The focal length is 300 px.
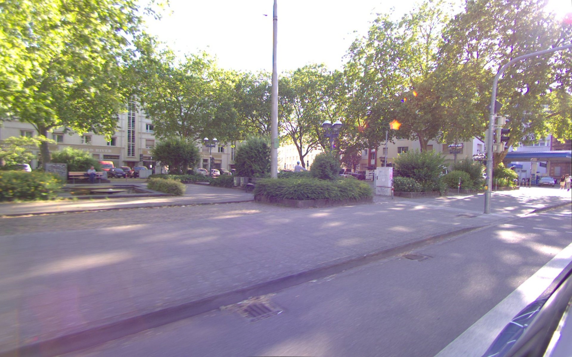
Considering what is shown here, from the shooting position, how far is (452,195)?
17.6 meters

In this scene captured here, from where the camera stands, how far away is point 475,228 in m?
8.06

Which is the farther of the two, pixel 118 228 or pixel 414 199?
pixel 414 199

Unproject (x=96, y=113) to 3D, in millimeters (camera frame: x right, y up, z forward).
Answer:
(-19585, 6281, 31291)

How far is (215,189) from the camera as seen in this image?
17216mm

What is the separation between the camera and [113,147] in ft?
175

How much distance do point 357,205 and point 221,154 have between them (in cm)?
5806

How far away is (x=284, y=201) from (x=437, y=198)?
8.90 m

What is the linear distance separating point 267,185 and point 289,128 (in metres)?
49.9

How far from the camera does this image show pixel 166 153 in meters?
24.5

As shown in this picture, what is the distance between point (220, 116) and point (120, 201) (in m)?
26.2

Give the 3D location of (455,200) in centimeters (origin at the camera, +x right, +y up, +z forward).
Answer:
(854, -121, 1453)

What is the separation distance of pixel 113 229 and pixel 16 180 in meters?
6.71

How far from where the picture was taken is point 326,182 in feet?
38.5

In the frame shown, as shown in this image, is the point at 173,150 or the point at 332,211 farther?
the point at 173,150

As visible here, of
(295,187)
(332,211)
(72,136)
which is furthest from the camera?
(72,136)

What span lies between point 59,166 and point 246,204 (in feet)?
56.5

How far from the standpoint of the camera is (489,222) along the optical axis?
8782 mm

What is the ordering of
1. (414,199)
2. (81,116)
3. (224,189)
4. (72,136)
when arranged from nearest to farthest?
1. (414,199)
2. (224,189)
3. (81,116)
4. (72,136)

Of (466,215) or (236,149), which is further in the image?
(236,149)

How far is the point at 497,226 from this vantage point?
8241 mm

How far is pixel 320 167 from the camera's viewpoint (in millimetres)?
12995

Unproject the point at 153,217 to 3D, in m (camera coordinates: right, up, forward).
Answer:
(-3.31, -1.06, 7.61)
